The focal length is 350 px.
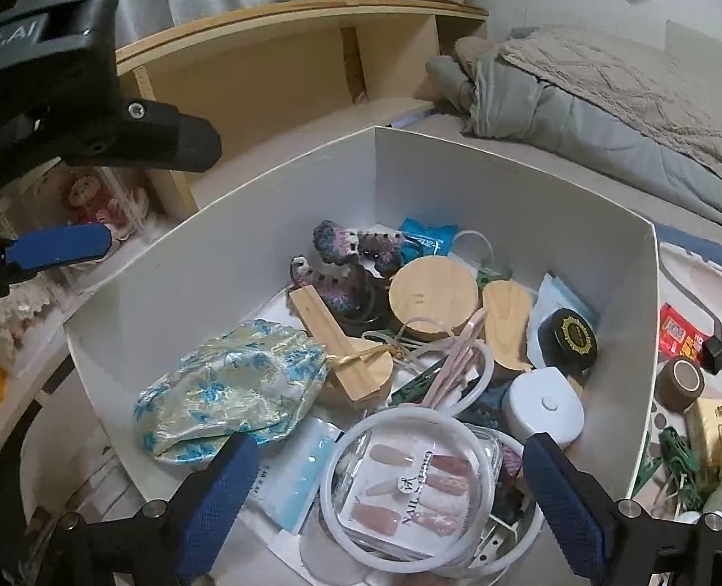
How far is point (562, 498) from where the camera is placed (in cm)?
6.8

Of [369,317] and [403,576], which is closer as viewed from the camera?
[403,576]

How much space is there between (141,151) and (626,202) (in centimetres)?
59.9

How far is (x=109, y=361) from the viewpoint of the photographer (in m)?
0.176

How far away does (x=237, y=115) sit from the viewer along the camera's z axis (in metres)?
0.655

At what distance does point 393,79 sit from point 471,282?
2.702 feet

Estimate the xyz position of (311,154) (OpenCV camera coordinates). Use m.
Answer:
(-0.041, -0.112, 0.261)

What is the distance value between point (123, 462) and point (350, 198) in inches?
11.27

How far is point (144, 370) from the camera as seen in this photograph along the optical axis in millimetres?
204

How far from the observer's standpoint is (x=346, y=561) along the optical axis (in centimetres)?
12.4

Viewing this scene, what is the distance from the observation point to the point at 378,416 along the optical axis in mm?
168

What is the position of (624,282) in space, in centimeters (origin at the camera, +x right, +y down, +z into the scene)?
(20.4, -1.6, 21.6)

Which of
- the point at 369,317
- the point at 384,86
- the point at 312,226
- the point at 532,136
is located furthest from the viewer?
the point at 384,86

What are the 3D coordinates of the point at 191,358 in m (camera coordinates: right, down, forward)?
(-0.090, 0.032, 0.166)

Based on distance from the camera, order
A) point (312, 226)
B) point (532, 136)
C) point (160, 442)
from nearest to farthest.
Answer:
point (160, 442)
point (312, 226)
point (532, 136)

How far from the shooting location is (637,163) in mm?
447

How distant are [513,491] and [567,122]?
62.9 centimetres

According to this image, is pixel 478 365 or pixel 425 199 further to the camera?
pixel 425 199

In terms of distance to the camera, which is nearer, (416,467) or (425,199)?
(416,467)

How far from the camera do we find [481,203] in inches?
11.16

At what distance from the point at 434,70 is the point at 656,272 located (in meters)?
0.741

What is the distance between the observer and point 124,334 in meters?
0.183

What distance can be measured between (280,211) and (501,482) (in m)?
0.241
